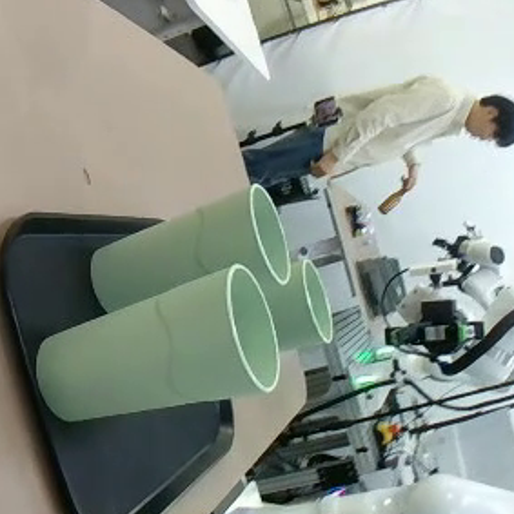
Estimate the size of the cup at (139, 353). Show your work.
Real size ~ 17.1 cm
Endpoints: (36, 376), (272, 324)
Size in pixels = sqrt((272 - 36)**2 + (376 - 324)**2) = 242 px
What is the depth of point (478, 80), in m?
2.962
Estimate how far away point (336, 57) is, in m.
2.995
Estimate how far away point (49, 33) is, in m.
0.548
